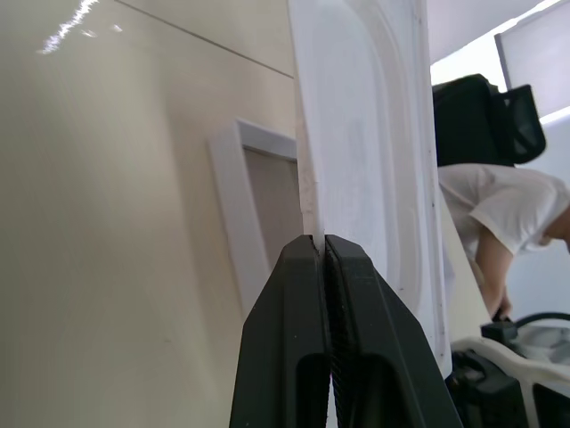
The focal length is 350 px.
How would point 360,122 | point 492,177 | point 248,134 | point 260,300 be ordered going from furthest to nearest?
point 492,177 > point 248,134 > point 360,122 > point 260,300

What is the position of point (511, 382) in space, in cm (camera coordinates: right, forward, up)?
(11.3, 17.3, -8.3)

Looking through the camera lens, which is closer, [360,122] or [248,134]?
[360,122]

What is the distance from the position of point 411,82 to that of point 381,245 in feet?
0.26

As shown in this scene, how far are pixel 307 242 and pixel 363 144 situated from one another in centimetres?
8.1

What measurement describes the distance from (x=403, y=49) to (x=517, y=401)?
178mm

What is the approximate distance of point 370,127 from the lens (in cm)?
15.7

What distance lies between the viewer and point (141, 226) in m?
0.16

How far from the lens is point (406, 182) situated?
170 millimetres

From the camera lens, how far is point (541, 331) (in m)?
0.22

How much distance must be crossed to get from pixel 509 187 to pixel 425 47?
899 millimetres

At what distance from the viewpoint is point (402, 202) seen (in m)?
0.17

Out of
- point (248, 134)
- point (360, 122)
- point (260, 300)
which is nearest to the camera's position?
point (260, 300)

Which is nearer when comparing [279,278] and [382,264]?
[279,278]

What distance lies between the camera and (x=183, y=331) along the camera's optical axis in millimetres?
159

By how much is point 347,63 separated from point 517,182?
0.95m

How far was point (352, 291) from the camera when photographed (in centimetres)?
6.9

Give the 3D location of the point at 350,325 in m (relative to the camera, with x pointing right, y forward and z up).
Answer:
(0.012, 0.063, -0.020)

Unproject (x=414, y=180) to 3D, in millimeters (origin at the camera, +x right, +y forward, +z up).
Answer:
(63, 171, 17)

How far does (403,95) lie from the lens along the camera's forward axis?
167mm

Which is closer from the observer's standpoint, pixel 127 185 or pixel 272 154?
pixel 127 185

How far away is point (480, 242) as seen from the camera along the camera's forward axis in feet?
2.90

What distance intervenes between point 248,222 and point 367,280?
137 millimetres
